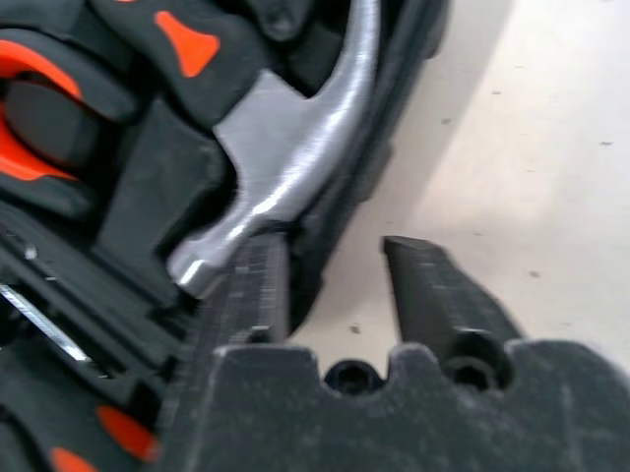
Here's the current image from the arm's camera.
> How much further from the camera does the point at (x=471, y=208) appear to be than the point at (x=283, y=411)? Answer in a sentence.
From the camera, the point at (x=471, y=208) is more distant than the point at (x=283, y=411) by 0.066 metres.
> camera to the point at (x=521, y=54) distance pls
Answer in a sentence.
From the lens, the point at (x=521, y=54) is about 0.112 metres away.
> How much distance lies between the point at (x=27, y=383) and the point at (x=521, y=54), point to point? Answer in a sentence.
Taking depth into account, the point at (x=27, y=383) and the point at (x=521, y=54) are 0.188 metres apart.
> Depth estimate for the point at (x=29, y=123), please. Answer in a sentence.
The z-distance from the camera to the point at (x=29, y=123) is 0.128 metres.
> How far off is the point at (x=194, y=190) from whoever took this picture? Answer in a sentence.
The distance between the lens and the point at (x=194, y=190) is 0.112 metres.
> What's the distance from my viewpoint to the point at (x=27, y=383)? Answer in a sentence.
The distance between the lens and the point at (x=27, y=383) is 0.127 metres.
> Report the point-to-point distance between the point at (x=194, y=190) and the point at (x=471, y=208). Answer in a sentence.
Going straight from the point at (x=194, y=190) to the point at (x=471, y=208) covers 0.082 metres.
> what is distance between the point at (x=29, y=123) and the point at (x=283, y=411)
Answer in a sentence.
The distance of the point at (x=29, y=123) from the point at (x=283, y=411) is about 0.134 metres.
